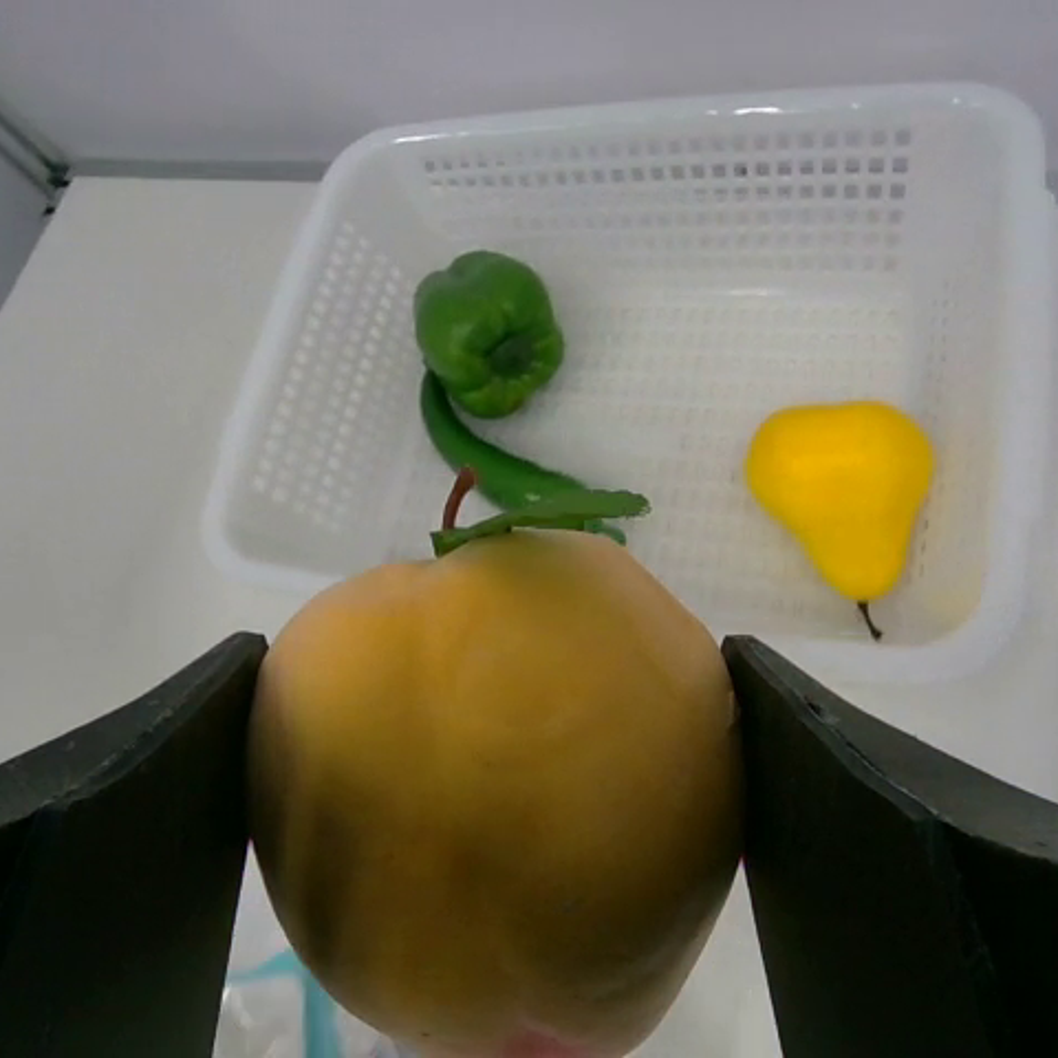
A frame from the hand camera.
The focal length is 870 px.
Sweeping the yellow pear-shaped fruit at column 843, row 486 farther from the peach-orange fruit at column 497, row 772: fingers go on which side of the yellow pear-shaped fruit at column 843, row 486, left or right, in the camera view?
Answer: left
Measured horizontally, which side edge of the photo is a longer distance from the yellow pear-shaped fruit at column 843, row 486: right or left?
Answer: left
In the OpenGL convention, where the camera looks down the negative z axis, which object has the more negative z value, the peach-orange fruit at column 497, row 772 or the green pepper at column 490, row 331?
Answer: the green pepper
